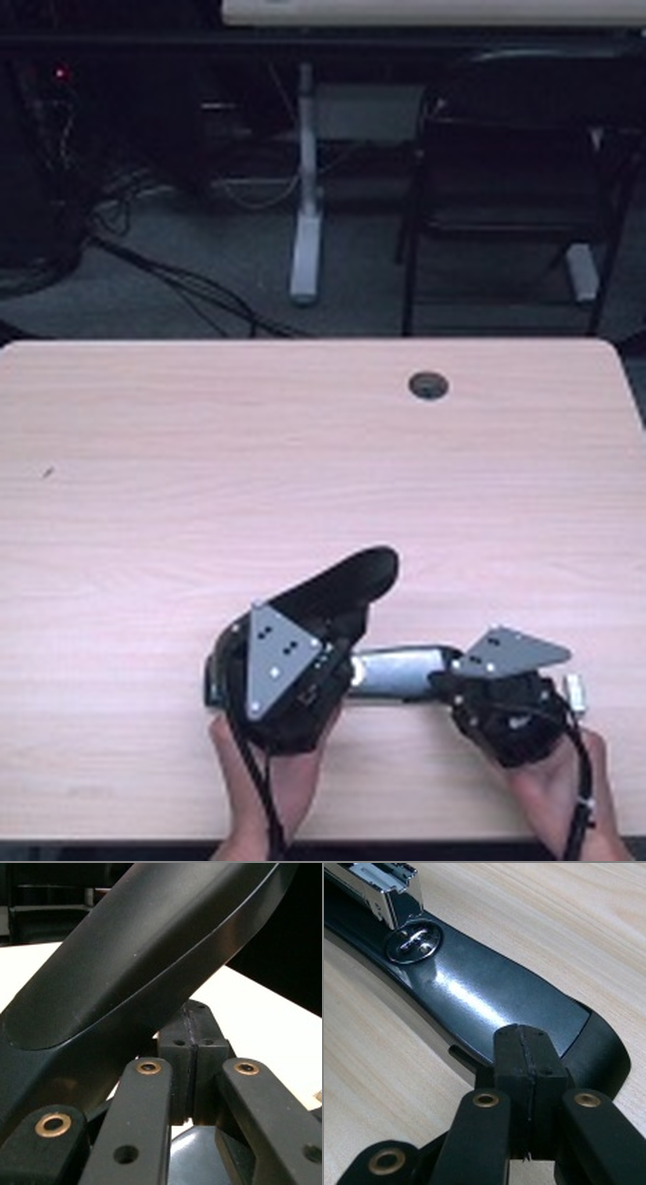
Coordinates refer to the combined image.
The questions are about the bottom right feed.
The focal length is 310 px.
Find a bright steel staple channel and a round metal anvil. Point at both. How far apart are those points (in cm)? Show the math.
Bright steel staple channel: at (383, 887), depth ≈ 11.5 cm
Round metal anvil: at (414, 940), depth ≈ 14.0 cm
Offset across the image ≈ 1.3 cm
Depth offset = 14.0 - 11.5 = 2.5 cm
Straight-line distance = √(offset across the image² + depth offset²) = √(1.3² + 2.5²) = 2.8 cm
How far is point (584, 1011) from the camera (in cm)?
12.6
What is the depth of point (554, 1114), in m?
0.075
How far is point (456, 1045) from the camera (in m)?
0.124
